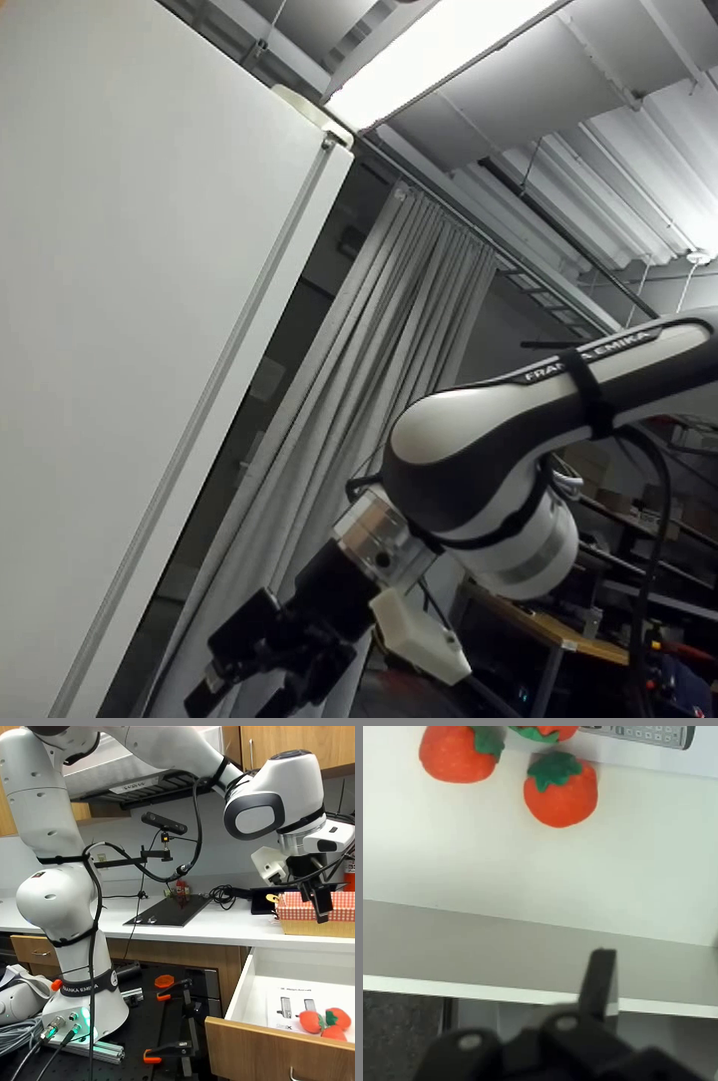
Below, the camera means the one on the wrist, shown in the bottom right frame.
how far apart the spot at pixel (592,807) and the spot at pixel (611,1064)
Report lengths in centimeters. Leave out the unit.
31.2
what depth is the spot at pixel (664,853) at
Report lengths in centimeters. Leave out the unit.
44.4
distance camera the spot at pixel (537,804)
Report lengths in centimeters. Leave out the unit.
38.8
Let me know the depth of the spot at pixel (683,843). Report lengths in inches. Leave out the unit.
17.3
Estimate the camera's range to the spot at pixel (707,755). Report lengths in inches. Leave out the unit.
15.8
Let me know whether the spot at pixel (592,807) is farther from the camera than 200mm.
yep
